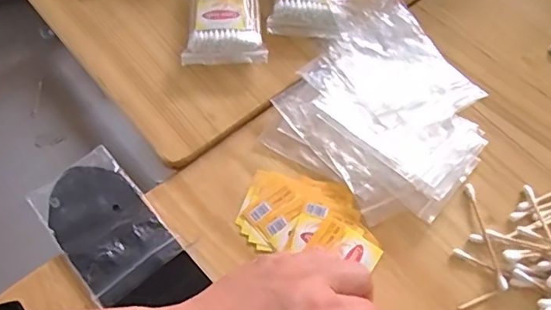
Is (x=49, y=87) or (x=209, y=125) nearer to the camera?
(x=209, y=125)

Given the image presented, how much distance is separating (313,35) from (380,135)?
9.9 cm

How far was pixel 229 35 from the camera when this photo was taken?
40.7 centimetres

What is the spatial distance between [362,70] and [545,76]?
0.466 feet

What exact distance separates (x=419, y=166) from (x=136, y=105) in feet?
0.684

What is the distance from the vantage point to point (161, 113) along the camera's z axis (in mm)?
391

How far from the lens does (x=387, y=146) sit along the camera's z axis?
0.379 m

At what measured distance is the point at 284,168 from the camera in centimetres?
38.0

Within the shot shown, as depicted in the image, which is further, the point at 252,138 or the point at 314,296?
the point at 252,138

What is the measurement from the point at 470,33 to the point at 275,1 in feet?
0.523

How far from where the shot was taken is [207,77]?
399 mm

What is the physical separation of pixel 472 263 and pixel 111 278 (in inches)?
9.11

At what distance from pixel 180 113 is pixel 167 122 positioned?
0.012 m

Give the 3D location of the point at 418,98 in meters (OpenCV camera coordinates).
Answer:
(0.104, -0.042, 0.394)

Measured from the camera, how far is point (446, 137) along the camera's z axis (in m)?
0.382

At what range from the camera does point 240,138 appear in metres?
0.390

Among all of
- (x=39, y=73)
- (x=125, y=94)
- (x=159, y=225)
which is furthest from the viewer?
(x=39, y=73)

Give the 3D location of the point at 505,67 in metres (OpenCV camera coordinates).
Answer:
(0.177, -0.068, 0.420)

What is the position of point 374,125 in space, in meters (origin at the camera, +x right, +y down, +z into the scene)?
(0.070, -0.022, 0.384)

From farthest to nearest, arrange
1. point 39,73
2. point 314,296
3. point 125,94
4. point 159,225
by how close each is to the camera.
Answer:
point 39,73 > point 125,94 > point 159,225 > point 314,296

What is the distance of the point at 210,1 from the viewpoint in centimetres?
42.1

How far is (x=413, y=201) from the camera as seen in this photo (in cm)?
36.6

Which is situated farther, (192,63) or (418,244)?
(192,63)
